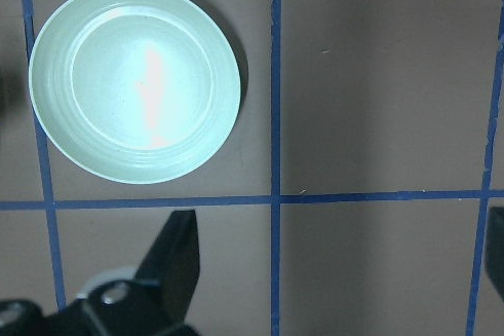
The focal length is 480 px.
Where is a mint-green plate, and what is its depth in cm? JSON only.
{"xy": [136, 80], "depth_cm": 47.7}
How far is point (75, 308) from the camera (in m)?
0.101
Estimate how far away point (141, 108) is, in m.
0.483
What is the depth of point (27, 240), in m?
0.512
